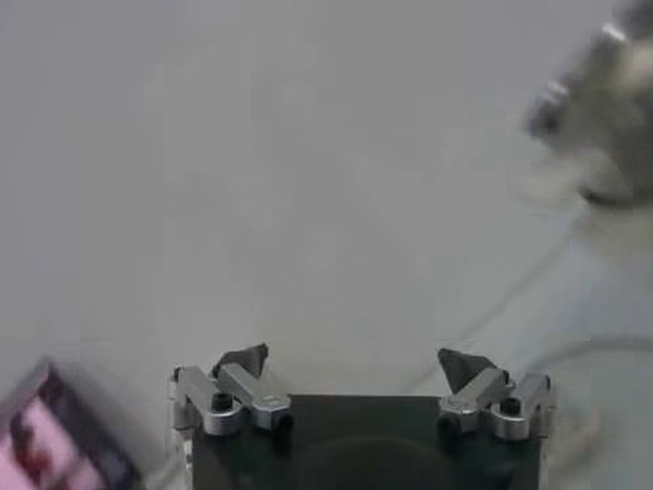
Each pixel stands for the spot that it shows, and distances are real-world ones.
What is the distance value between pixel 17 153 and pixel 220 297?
0.414 meters

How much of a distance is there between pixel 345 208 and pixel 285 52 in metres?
0.252

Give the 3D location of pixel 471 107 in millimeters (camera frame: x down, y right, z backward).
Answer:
(-203, 215, -647)

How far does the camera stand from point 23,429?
2.444 feet

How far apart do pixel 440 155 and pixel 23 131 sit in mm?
678

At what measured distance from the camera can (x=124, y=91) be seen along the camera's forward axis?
70.4 centimetres

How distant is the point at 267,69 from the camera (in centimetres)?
67.5

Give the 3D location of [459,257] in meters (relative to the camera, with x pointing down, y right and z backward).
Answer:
(0.019, 0.204, -0.669)

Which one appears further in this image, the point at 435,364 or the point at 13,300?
the point at 13,300

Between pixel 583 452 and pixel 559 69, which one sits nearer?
pixel 583 452

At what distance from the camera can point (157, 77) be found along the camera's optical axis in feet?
2.282

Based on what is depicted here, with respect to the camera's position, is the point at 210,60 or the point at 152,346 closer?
the point at 210,60

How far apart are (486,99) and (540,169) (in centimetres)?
34.5

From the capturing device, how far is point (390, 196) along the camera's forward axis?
672 mm

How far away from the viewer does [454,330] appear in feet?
2.224

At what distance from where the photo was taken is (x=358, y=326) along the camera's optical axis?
0.695 metres

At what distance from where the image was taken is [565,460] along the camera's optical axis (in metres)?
0.368

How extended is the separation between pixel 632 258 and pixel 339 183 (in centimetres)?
39.5

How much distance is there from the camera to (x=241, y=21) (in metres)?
0.672

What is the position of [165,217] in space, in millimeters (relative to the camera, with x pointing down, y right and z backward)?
(-44, -260, -716)

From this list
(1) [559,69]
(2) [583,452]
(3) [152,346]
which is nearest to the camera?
(2) [583,452]

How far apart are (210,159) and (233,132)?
2.18 inches

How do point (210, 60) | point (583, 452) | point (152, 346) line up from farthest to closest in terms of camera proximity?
point (152, 346) > point (210, 60) > point (583, 452)
